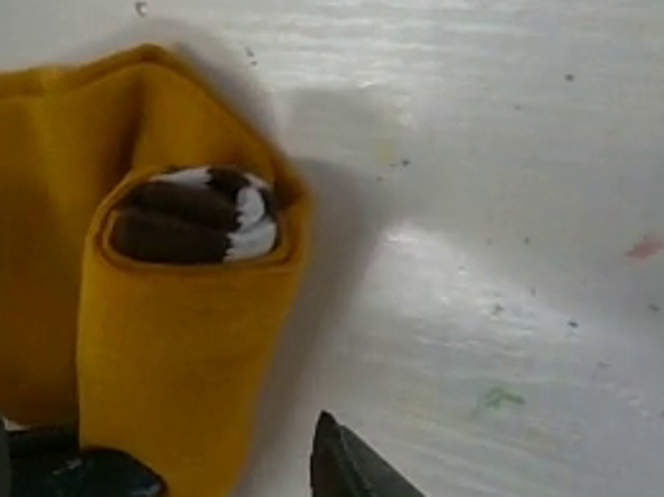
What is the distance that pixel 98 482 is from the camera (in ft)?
0.643

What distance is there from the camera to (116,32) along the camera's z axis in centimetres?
20.5

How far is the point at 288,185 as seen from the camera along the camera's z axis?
19.7 centimetres

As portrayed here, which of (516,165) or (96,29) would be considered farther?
(96,29)

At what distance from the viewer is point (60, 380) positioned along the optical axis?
0.239 m

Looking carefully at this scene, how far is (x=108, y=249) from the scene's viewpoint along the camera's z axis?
0.165 metres

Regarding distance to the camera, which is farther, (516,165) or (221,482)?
(221,482)

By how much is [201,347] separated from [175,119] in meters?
0.050

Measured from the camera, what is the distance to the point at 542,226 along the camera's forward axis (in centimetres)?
18.0

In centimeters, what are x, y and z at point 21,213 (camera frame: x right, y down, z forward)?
(-7.2, -0.8, 22.9)

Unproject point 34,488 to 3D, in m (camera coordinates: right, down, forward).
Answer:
(-0.058, 0.047, 0.191)

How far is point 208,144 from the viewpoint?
19.8cm

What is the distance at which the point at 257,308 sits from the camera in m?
0.174

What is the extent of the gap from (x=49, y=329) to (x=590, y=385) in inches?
4.87

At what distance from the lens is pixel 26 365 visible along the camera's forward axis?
0.796 feet

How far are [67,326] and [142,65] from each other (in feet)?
0.224

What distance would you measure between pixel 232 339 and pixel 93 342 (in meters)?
0.025

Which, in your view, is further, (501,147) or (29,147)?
(29,147)

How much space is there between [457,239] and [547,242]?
0.62 inches

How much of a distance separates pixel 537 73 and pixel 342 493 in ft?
0.282

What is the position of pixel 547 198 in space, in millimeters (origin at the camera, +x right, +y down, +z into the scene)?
(36, -8, 178)
